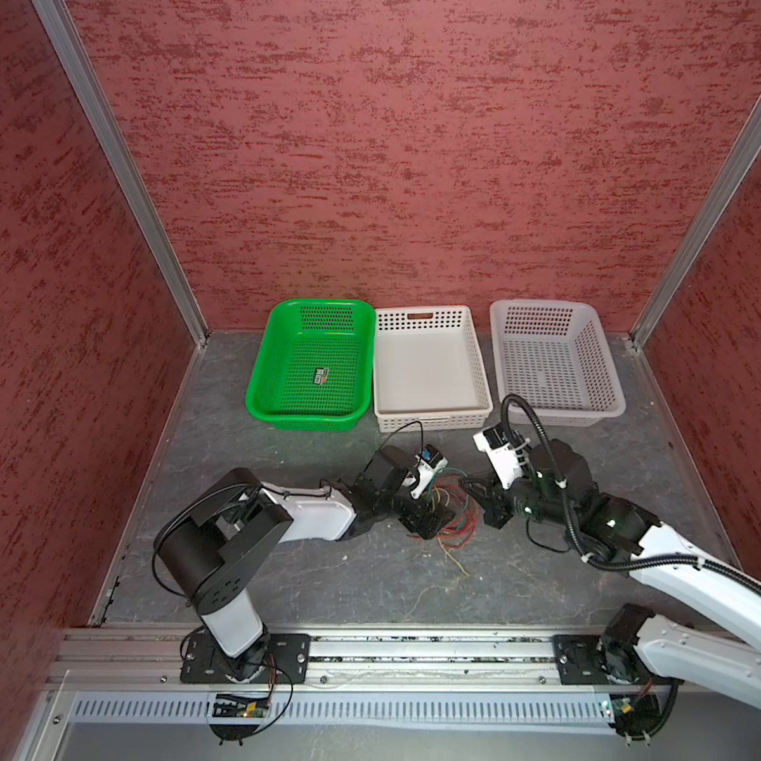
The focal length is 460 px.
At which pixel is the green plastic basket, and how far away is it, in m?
(312, 370), 1.164 m
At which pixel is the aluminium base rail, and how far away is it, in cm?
(341, 661), 76.3 cm
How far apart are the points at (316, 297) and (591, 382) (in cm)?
71.8
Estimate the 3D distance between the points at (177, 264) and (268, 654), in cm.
87.3
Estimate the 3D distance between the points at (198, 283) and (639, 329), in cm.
117.1
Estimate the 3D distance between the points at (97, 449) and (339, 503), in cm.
52.2
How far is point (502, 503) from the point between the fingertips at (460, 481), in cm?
10.3
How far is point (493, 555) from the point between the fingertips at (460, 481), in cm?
20.7
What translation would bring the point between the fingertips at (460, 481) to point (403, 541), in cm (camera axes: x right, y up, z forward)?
-9.4, -14.2, 11.9
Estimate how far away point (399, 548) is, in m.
0.88
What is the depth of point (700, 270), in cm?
105.5
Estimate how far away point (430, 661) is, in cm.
76.3
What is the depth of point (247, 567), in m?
0.48
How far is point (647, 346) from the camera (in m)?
1.28
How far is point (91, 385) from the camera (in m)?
0.83
